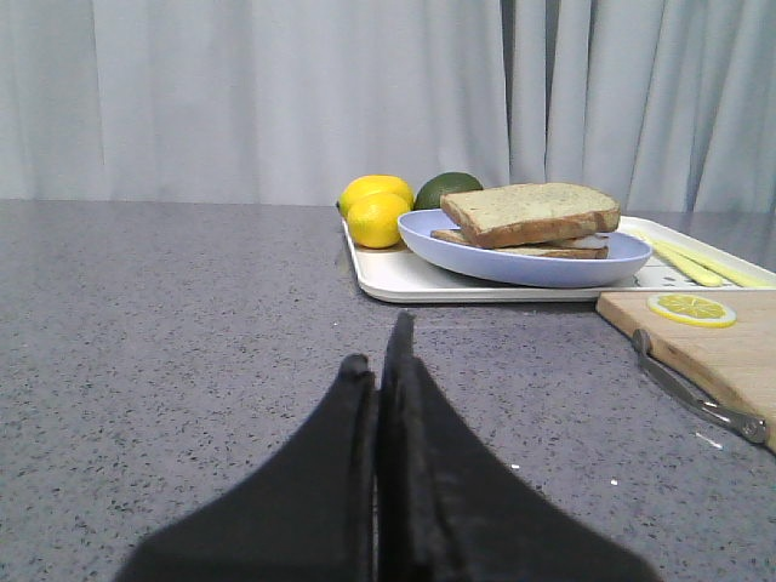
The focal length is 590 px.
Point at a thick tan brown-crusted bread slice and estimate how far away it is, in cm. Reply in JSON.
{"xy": [513, 215], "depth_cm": 51.1}
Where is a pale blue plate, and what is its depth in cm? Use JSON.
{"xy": [602, 275], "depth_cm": 46.2}
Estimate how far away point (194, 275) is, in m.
0.502
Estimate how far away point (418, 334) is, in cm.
40.9
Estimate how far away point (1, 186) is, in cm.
72.1
